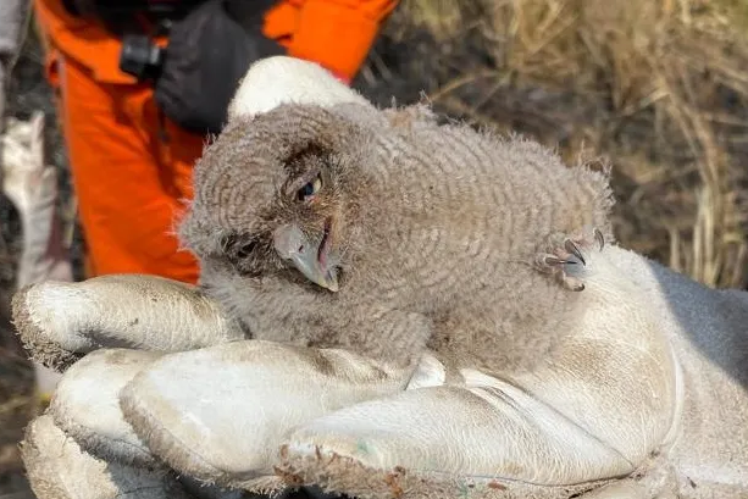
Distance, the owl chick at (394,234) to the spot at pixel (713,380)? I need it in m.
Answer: 0.12 metres
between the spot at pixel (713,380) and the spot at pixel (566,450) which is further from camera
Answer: The spot at pixel (713,380)
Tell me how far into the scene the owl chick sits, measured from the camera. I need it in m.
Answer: 0.38 metres
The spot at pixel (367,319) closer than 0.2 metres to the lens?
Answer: No
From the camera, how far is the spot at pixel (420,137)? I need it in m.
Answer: 0.39 metres
